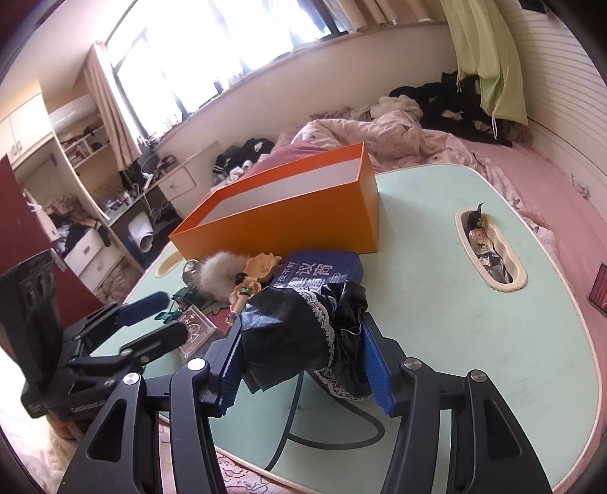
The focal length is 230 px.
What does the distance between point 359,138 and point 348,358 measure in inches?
26.99

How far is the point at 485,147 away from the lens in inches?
23.60

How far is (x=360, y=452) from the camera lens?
0.08 metres

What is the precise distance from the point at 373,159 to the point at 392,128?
5.14 inches

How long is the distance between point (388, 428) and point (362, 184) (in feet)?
0.53

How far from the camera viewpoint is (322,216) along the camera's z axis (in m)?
0.18

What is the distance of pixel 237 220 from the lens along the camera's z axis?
207 mm

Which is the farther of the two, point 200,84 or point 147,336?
point 200,84

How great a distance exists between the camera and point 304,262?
0.616 ft

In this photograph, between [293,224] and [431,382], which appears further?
[293,224]

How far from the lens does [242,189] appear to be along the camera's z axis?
0.33 meters

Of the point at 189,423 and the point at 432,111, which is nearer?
the point at 189,423

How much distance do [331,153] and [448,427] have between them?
0.933 feet

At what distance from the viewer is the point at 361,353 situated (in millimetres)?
97

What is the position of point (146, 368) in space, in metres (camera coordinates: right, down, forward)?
(-0.168, 0.120, 0.187)

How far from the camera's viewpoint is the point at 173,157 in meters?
1.75

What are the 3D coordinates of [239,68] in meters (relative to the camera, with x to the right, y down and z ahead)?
(-0.434, -1.269, 1.149)

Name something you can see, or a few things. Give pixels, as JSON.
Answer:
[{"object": "black lace-trimmed cloth", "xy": [304, 334]}]
